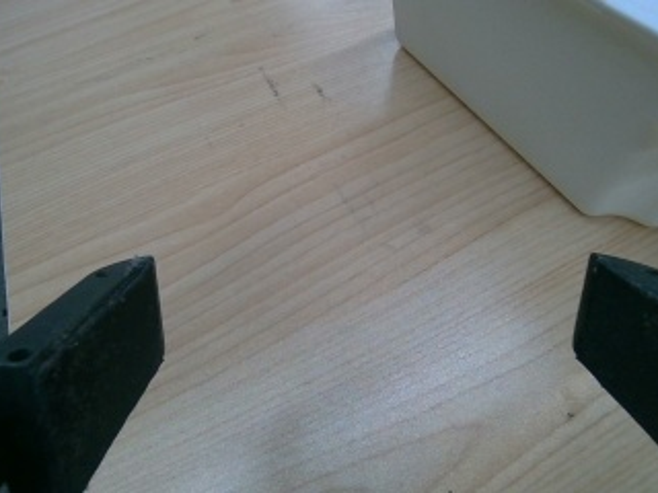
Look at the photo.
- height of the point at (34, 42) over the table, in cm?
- It's 0.0 centimeters up.
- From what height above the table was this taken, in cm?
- It's 15.3 centimeters up.
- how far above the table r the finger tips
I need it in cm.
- The tips are 5.3 centimeters up.
